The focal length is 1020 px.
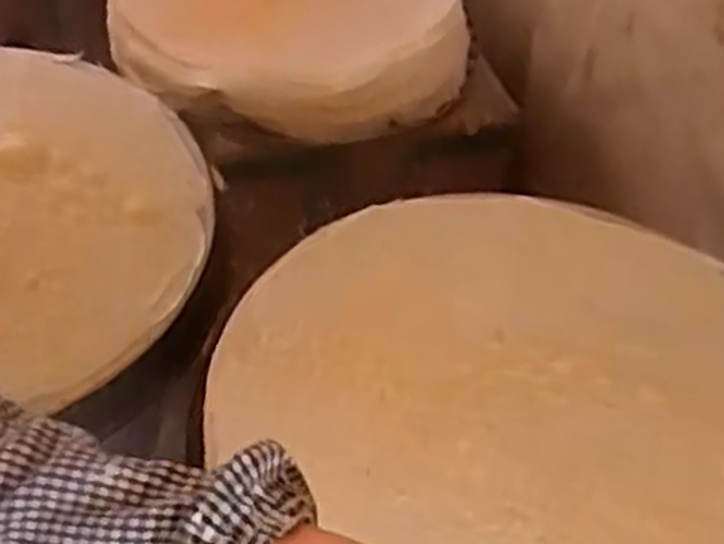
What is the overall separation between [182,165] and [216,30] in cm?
39.4

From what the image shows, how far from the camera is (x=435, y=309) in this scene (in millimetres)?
654

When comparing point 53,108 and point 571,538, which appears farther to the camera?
point 53,108

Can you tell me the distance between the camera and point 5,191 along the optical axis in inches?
27.61

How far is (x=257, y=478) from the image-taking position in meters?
0.350

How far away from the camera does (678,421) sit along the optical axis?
0.620 meters

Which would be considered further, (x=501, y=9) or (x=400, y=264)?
(x=501, y=9)

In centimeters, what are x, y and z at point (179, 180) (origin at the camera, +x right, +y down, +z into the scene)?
(-13.1, -6.5, 72.1)

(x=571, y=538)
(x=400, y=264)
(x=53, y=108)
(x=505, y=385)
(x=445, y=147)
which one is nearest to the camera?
(x=571, y=538)

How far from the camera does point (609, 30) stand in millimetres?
1120

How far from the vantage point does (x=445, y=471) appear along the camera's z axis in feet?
1.902

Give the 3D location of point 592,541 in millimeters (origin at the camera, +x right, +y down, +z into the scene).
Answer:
(121, 143, 554)

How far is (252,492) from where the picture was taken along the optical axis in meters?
0.348

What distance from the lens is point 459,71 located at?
3.707 ft

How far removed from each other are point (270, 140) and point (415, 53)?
6.94 inches

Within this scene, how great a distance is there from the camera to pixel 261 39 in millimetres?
1072

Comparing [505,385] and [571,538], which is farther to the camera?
[505,385]

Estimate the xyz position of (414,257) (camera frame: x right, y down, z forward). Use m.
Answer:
(0.034, -0.010, 0.690)

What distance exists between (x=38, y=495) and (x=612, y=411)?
1.216 ft

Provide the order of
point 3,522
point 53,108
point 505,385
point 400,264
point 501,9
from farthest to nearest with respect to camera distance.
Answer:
1. point 501,9
2. point 53,108
3. point 400,264
4. point 505,385
5. point 3,522

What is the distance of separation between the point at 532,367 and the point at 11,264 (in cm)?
34.5

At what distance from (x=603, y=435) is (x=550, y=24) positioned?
78.2 cm

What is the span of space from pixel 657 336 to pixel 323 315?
0.211 m
